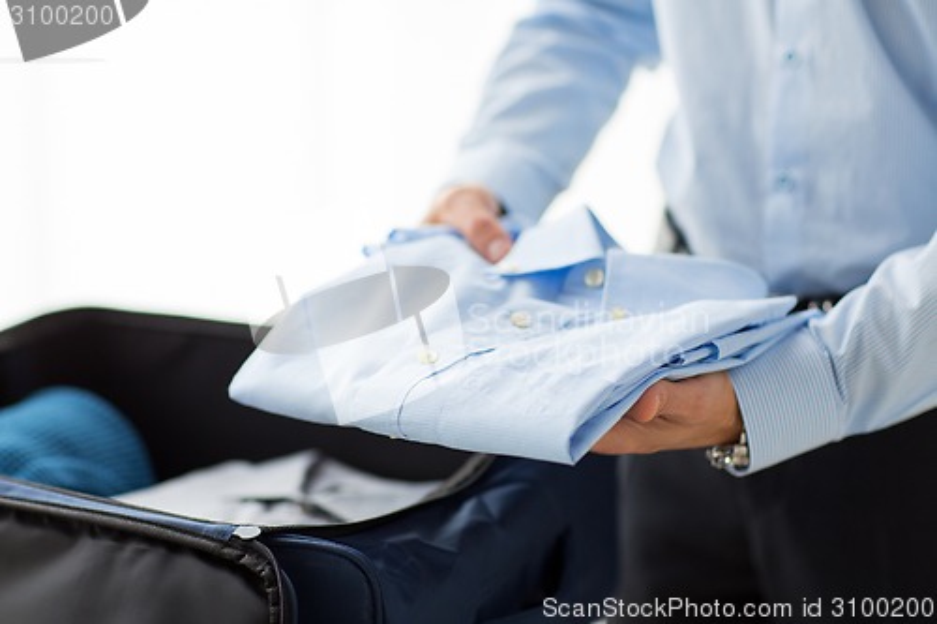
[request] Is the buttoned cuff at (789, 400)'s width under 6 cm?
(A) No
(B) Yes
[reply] A
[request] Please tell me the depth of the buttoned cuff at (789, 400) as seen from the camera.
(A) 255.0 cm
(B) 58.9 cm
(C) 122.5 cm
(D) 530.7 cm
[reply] C
